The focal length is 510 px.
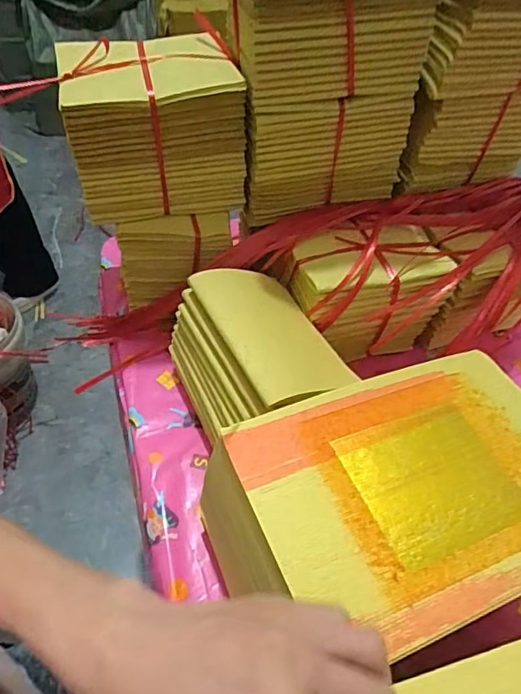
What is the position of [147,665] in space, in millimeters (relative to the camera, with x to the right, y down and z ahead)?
(-47, 131, 211)

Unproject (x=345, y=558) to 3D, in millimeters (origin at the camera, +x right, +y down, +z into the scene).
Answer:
(49, 122, 302)

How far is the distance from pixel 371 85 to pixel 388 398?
29.1cm

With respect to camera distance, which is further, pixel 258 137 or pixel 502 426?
pixel 258 137

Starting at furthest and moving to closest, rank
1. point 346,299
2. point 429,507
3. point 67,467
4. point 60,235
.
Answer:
point 60,235 → point 67,467 → point 346,299 → point 429,507

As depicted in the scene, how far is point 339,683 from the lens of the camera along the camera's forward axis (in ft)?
0.69

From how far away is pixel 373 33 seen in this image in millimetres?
435

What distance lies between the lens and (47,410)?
135.9cm

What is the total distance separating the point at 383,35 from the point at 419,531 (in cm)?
39.6

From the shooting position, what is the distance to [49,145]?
2.21 metres

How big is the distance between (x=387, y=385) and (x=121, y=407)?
0.31 m

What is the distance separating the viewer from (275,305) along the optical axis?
495mm

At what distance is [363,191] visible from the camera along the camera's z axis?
0.55m

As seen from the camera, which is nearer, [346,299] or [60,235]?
[346,299]

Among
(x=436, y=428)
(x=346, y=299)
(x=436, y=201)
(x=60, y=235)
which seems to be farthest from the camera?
(x=60, y=235)

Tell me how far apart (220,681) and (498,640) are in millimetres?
180

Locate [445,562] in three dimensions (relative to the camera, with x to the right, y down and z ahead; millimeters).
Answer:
(107, 126, 308)

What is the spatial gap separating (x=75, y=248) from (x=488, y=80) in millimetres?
1556

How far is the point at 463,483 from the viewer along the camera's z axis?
0.34 meters

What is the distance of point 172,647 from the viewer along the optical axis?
0.22 m

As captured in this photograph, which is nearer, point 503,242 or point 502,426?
point 502,426

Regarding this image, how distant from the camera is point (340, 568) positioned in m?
0.30

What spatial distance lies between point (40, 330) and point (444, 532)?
1.43 m
